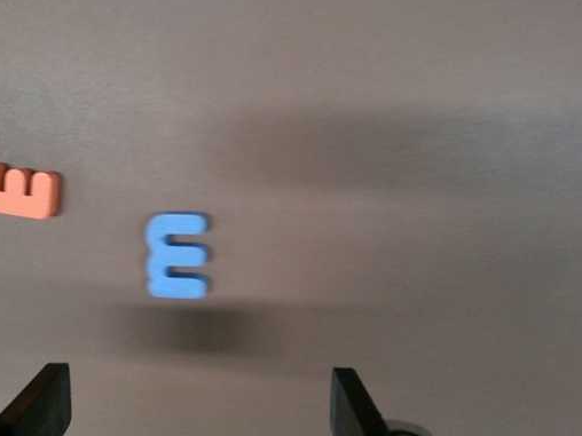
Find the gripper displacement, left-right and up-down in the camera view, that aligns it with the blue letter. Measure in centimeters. Left: 1.5 cm; up: 4.5 cm
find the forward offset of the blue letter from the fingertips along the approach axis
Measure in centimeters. Approx. 2.8 cm
